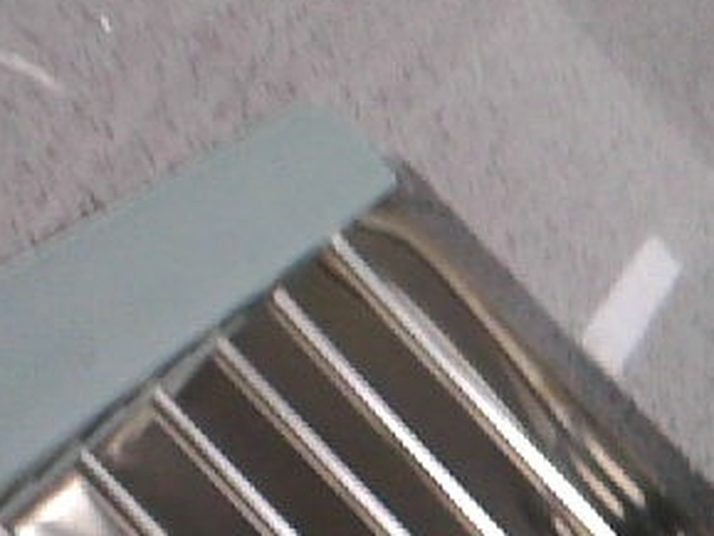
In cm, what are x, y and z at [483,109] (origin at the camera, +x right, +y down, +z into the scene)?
(4.7, -5.8, 44.6)

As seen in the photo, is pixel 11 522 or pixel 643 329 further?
pixel 643 329

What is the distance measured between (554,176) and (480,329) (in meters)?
0.093

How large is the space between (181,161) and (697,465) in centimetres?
19.5

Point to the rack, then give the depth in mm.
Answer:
(361, 487), 375 mm

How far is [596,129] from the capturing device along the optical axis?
1.624ft

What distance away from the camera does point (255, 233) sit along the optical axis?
321 mm

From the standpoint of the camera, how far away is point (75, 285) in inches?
10.72

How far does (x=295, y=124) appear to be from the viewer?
36.1 cm

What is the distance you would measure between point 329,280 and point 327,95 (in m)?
0.060

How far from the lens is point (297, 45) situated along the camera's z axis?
0.395 metres

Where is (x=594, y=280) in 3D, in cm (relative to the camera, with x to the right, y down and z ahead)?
(8.4, 0.5, 42.3)

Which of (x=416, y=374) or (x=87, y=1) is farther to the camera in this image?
(x=416, y=374)

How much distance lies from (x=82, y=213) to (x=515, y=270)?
15.9cm

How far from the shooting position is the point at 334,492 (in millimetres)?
373

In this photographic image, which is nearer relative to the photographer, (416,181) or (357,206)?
(357,206)

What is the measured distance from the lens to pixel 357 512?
1.223 feet

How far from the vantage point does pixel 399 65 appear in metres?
0.427
